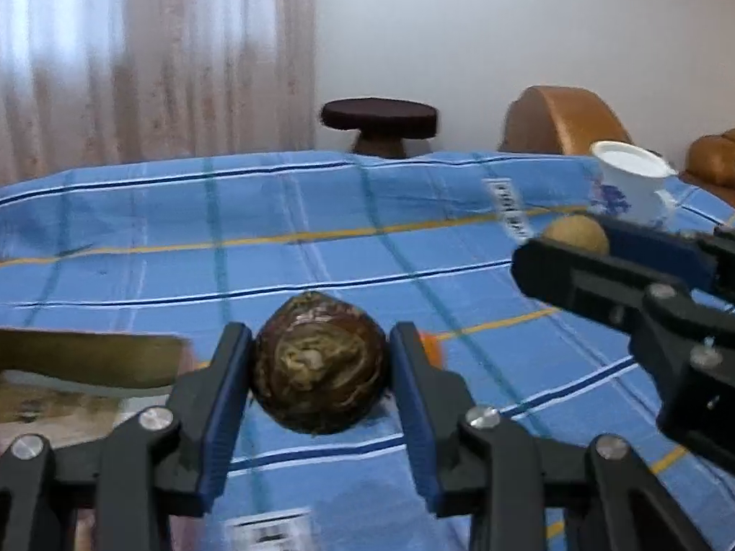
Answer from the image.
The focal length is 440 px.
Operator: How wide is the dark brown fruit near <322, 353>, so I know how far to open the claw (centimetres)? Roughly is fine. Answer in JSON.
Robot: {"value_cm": 4}
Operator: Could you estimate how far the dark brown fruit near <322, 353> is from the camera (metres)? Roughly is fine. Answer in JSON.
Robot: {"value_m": 0.10}
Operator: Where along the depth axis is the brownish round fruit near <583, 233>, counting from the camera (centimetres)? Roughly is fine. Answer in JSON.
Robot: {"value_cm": 12}
